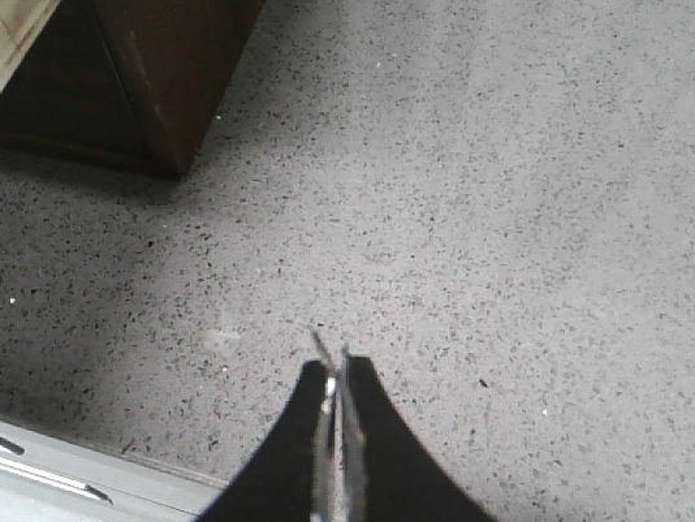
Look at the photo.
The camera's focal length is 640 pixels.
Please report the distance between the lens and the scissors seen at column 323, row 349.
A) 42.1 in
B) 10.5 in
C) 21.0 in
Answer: B
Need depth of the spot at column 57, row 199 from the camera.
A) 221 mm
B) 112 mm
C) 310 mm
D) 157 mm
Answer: C
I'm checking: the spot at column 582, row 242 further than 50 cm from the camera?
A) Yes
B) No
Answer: B
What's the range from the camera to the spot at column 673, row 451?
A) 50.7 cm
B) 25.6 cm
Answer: B
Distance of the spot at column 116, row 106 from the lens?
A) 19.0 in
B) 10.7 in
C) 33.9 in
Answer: B
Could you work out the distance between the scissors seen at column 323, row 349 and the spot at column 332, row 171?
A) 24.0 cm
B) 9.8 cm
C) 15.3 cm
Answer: B
